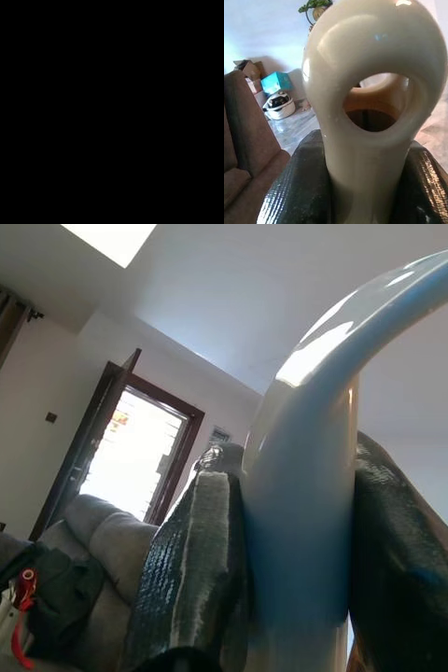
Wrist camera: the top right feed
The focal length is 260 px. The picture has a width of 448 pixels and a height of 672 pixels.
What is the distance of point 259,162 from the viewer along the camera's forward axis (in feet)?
3.030

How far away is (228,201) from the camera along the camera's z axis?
2.601 ft

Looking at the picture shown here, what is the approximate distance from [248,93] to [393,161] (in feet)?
3.116

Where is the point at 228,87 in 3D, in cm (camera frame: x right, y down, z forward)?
(-37.6, -8.4, 90.2)

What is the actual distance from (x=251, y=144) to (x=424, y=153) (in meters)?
0.903

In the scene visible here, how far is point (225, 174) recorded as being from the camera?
0.836m

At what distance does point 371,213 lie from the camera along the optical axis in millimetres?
71

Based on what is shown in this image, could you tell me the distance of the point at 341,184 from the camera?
67 millimetres

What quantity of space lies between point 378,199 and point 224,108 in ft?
2.942

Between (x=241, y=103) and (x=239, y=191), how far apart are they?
302mm

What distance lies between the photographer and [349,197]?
0.068 metres

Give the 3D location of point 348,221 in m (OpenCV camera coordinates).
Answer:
(0.004, 0.033, 0.076)

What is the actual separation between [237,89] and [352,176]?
927 millimetres

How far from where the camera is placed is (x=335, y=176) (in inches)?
2.60

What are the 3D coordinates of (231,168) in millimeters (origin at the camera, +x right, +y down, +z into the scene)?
(-351, 189, 859)

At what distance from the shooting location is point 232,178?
2.731ft

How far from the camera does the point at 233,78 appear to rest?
0.920m
